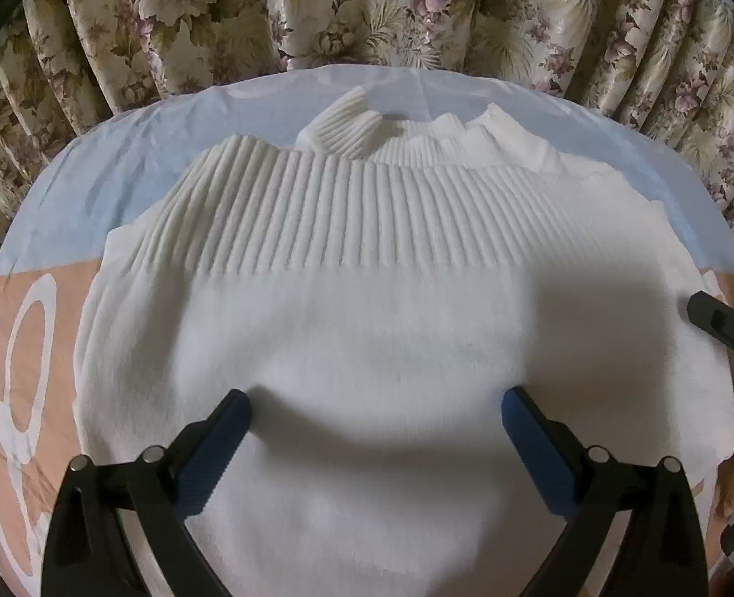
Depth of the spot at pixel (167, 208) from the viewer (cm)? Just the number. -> 12.7
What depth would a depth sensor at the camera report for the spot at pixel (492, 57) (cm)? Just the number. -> 39.9
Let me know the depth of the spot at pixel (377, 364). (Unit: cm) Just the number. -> 11.5
